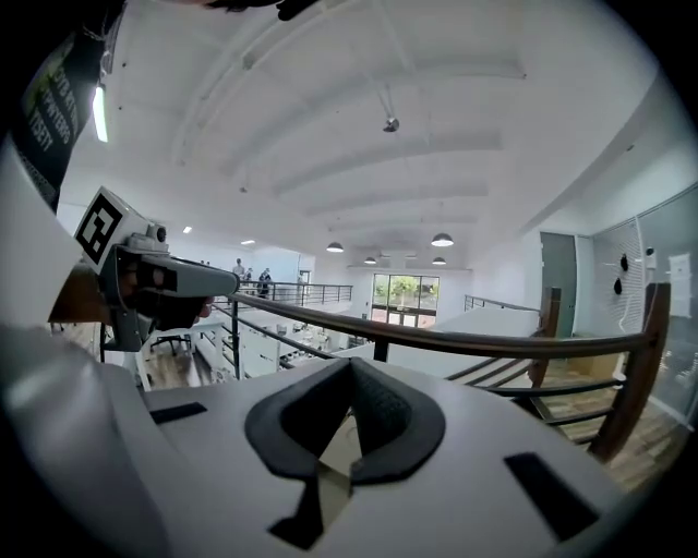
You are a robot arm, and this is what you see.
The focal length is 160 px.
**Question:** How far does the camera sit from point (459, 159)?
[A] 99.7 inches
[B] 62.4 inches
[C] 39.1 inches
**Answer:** [A]

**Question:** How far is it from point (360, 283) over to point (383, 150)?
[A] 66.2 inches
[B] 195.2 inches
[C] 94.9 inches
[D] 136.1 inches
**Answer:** [B]

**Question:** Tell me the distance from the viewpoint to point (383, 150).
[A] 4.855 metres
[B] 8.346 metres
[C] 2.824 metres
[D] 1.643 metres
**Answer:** [C]

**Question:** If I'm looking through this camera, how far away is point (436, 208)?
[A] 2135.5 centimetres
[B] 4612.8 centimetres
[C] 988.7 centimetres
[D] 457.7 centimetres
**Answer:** [D]

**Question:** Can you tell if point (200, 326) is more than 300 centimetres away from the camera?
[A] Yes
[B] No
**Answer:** [B]

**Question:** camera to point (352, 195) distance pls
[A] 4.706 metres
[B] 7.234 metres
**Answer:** [A]

